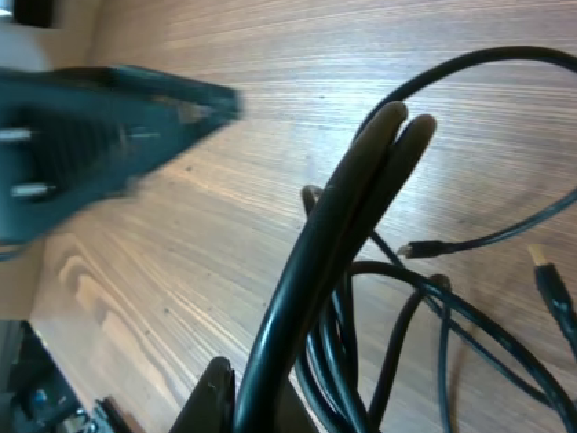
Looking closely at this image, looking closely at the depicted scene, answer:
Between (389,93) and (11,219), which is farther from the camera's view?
(389,93)

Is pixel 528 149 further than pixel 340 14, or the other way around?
pixel 340 14

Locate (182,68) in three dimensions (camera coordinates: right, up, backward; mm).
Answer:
(-152, 211, -625)

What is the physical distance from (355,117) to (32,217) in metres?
0.311

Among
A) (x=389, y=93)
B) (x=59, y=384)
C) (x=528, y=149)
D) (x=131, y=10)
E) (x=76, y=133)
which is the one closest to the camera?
(x=76, y=133)

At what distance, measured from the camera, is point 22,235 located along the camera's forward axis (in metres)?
0.162

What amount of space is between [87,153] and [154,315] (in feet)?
1.555

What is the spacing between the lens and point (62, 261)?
2.762 feet

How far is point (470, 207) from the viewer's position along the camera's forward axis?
1.101 ft

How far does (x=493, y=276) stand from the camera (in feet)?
1.050

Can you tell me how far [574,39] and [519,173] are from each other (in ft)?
0.298

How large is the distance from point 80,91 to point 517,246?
0.285 meters

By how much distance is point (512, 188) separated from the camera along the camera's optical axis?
1.046ft

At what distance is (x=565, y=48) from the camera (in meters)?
0.308

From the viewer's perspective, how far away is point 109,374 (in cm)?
66.0

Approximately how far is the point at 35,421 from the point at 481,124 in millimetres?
2466

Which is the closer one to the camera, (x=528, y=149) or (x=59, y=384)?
(x=528, y=149)

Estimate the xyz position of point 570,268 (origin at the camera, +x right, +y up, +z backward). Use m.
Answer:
(0.173, -0.032, -0.291)

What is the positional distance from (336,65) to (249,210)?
0.572 ft

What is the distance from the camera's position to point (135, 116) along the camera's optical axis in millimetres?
158

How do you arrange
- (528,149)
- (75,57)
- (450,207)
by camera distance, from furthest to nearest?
(75,57) > (450,207) > (528,149)

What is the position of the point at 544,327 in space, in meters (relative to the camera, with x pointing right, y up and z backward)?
(0.161, -0.070, -0.296)

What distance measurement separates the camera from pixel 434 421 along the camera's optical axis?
0.334 metres
